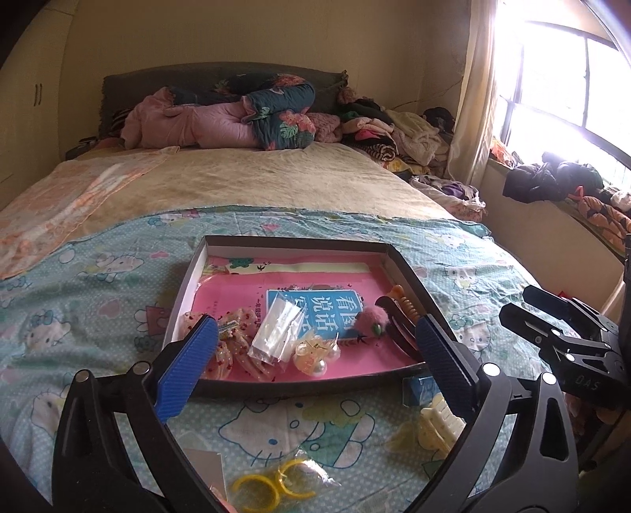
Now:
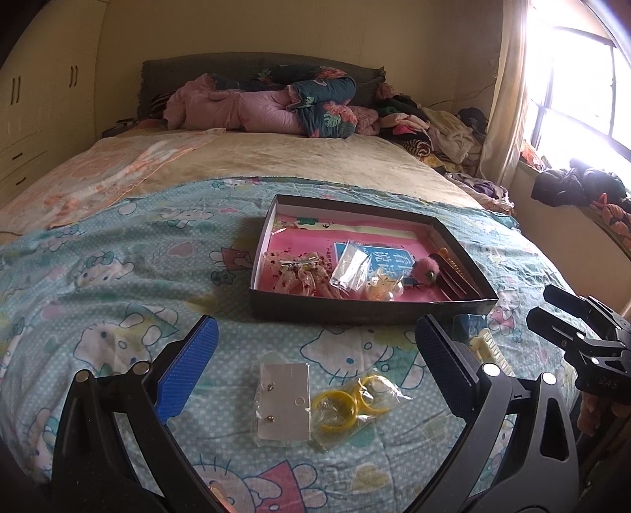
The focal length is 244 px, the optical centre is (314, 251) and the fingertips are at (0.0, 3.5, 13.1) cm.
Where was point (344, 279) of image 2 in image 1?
[267, 346]
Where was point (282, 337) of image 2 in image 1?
[198, 418]
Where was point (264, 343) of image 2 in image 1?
[181, 423]
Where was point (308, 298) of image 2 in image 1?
[219, 382]
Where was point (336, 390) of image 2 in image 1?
[256, 474]
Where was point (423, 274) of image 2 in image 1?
[368, 327]
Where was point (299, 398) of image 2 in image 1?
[215, 484]
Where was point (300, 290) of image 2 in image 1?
[214, 366]
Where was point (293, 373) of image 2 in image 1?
[206, 461]
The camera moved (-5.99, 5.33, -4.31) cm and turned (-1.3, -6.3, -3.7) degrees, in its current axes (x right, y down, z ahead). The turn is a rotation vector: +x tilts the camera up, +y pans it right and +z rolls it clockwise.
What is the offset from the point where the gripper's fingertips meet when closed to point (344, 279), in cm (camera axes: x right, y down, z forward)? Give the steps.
Same point in image 1: (267, 346)
Lens distortion: too large to triangulate
Estimated depth ≈ 26.5 cm
Right of the camera = (x − centre x) × depth / focal length = (344 − 314) × 26.5 / 244 = 3.3 cm
Down from the camera = (y − centre y) × depth / focal length = (279 − 251) × 26.5 / 244 = 3.0 cm
From the fingertips = (right, down, depth) − fingertips = (3.3, 3.0, 26.5) − (0.0, 3.5, 13.1) = (3.3, -0.5, 13.4) cm
Would the fingertips close on that exact spot? no
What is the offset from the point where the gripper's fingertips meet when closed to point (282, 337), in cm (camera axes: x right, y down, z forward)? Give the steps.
Same point in image 1: (198, 418)
Lens distortion: too large to triangulate
Estimated depth ≈ 21.0 cm
Right of the camera ≈ -3.0 cm
Down from the camera ≈ 7.8 cm
From the fingertips = (right, down, depth) − fingertips = (-3.0, 7.8, 21.0) − (0.0, 3.5, 13.1) = (-3.0, 4.3, 7.9) cm
Would the fingertips close on that exact spot? no
